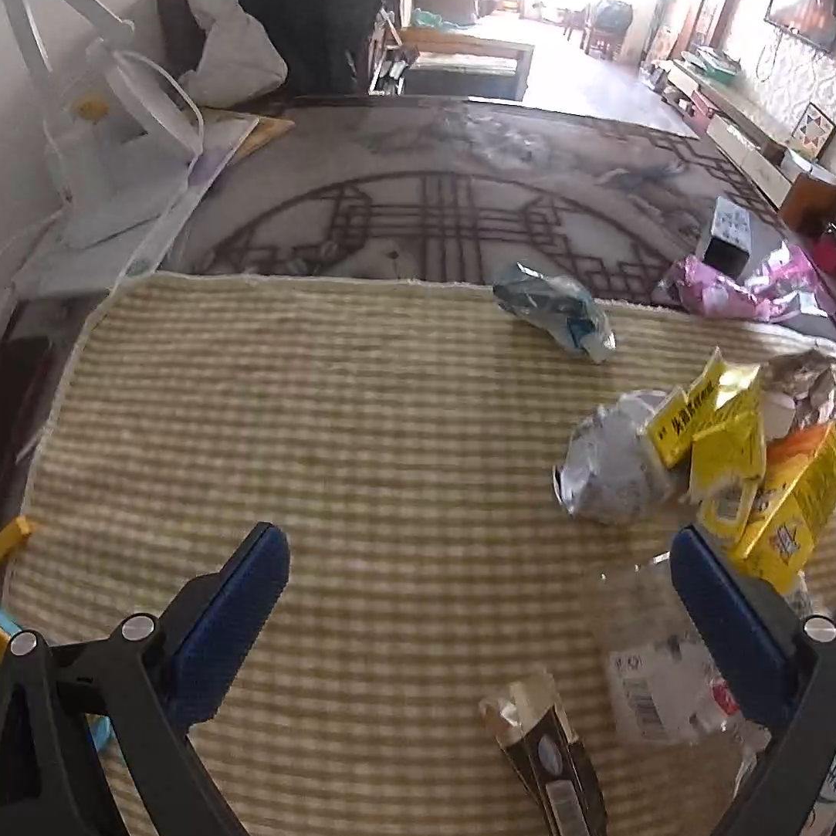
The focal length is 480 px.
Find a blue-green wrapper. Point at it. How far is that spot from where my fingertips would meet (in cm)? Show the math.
Where the fingertips would meet: pixel (479, 522), depth ≈ 13.1 cm
Blue-green wrapper: pixel (550, 311), depth ≈ 29.4 cm
Ahead = object depth − fingertip depth = 29.4 − 13.1 = 16.3 cm
Right of the fingertips ≈ 4.4 cm
Down from the fingertips ≈ -9.0 cm
Distance = √(ahead² + right² + down²) = √(16.3² + 4.4² + (-9.0)²) = 19.1 cm
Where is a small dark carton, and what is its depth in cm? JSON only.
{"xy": [550, 766], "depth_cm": 14.0}
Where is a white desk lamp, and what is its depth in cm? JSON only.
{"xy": [154, 107], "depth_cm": 30.1}
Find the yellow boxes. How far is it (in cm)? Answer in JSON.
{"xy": [751, 442], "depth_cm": 21.9}
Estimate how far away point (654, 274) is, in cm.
38.5
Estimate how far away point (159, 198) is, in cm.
34.3
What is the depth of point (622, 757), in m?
0.17
